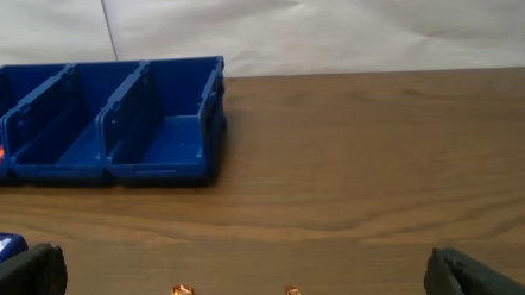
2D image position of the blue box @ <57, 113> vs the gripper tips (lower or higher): higher
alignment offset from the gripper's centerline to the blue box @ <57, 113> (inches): left 9, down 5
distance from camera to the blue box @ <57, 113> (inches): 17
